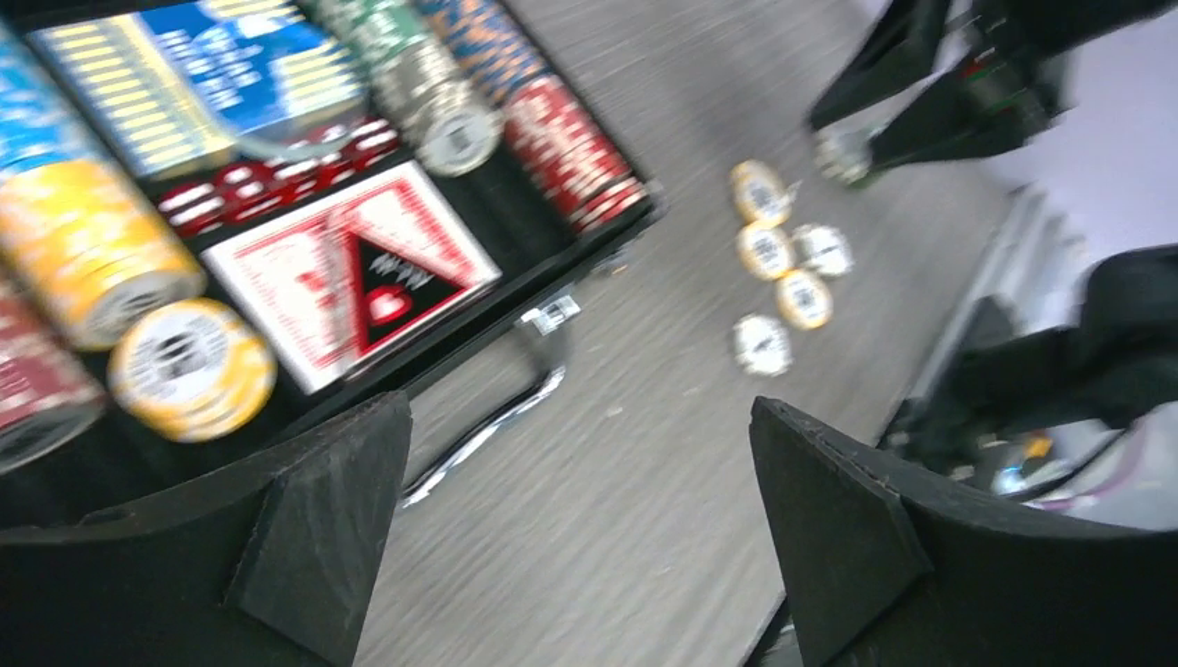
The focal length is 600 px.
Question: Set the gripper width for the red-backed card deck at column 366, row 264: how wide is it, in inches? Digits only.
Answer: 3.6

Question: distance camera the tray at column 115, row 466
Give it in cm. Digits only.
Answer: 19.3

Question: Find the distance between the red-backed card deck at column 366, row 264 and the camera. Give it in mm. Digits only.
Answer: 232

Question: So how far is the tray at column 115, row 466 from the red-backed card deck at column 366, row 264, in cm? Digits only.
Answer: 10.5

